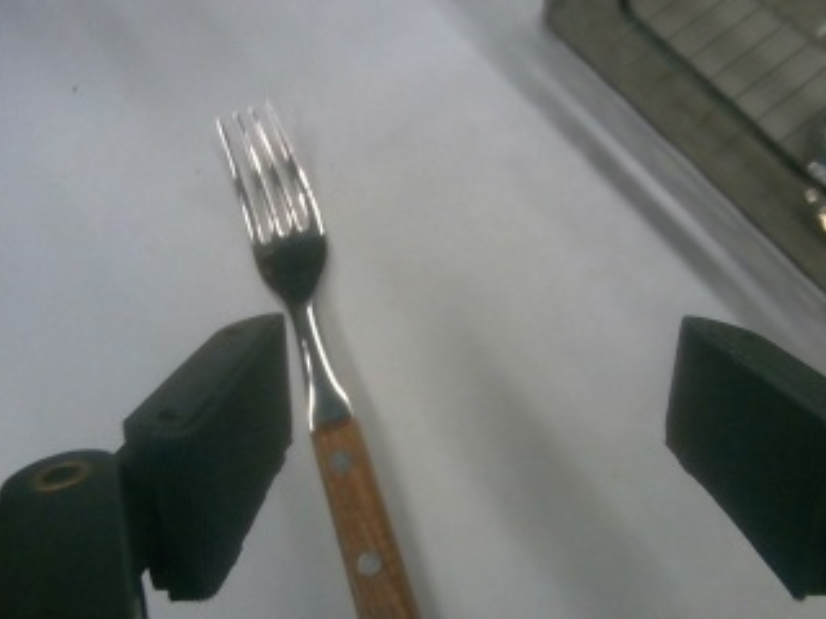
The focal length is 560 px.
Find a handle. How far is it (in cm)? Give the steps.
Location: (372, 566)
Opposite edges: (337, 530), (386, 516)
Size in pixels = √((386 − 337)² + (530 − 516)²) = 51 px
Actual size ≈ 1.4 cm
Distance = focal length × actual size ÷ size in pixels = 560 × 1.4 ÷ 51 = 15.4 cm
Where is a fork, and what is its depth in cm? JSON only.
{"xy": [285, 230], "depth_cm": 18.5}
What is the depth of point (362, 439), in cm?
15.9
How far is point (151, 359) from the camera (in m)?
0.18
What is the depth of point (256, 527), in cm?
16.1
